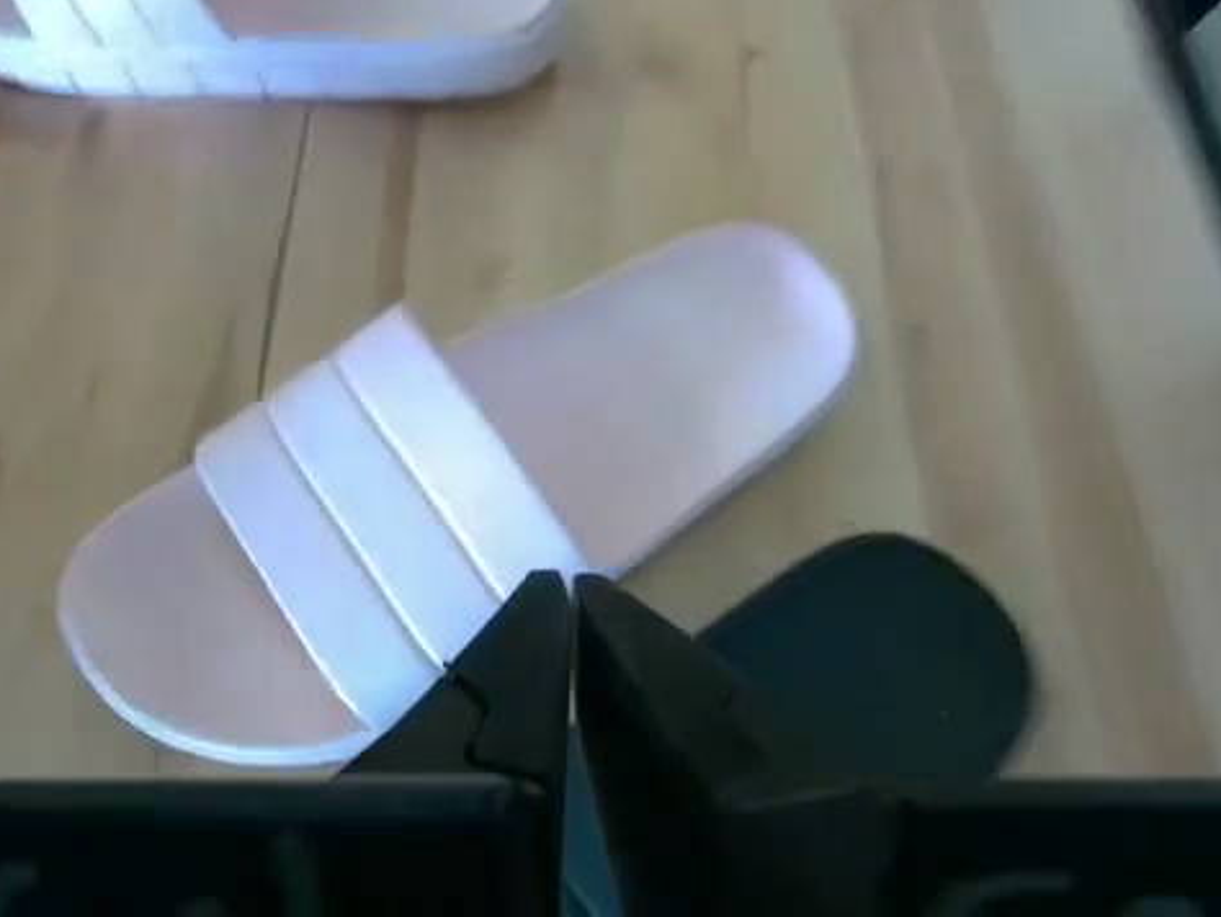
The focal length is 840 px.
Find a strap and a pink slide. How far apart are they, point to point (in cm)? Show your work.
Strap: pixel (367, 655), depth: about 21.4 cm
Pink slide: pixel (282, 591), depth: about 22.0 cm
Difference in the image plane: about 2.8 cm
Depth difference = 22.0 - 21.4 = 0.6 cm
Total distance = sqrt(difference in the image plane^2 + depth difference^2) = sqrt(2.8^2 + 0.6^2) = 2.9 cm
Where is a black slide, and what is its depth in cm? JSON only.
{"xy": [877, 650], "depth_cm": 25.2}
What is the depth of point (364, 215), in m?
0.320
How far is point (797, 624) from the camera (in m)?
0.255
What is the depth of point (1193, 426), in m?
0.299
